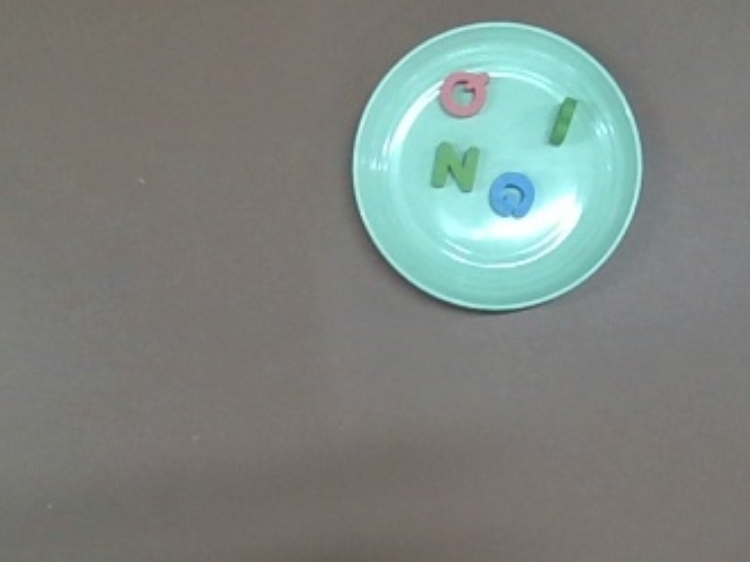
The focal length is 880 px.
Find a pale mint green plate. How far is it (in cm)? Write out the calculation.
Location: (476, 257)
Edge pixels: (354, 166), (640, 166)
Size in pixels = 640 − 354 = 286 px
Actual size ≈ 19.6 cm
Distance from the camera = focal length × actual size ÷ size in pixels = 880 × 19.6 ÷ 286 = 60.3 cm
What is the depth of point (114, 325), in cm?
63.6
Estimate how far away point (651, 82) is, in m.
0.618
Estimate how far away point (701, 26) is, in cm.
61.7
